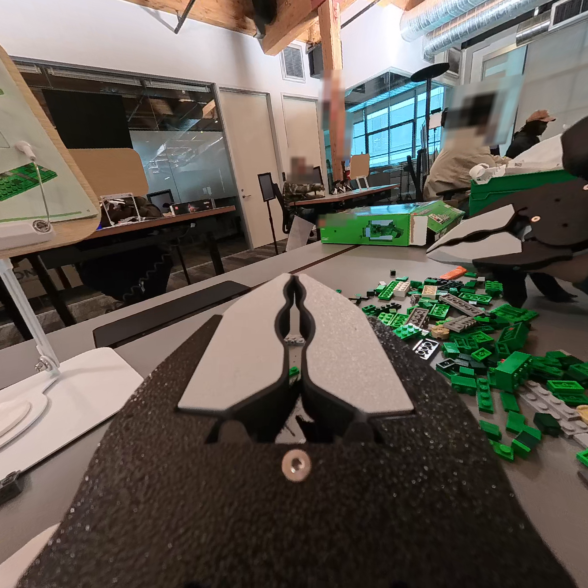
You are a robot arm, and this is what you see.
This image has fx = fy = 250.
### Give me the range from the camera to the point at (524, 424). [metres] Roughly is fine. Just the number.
0.16

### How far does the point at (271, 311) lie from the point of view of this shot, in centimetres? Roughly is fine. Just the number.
10

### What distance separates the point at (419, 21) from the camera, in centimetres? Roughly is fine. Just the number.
369

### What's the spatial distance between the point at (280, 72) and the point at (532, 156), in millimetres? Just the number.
5073

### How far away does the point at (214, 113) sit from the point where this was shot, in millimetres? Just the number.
3636

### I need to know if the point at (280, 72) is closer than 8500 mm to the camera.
yes

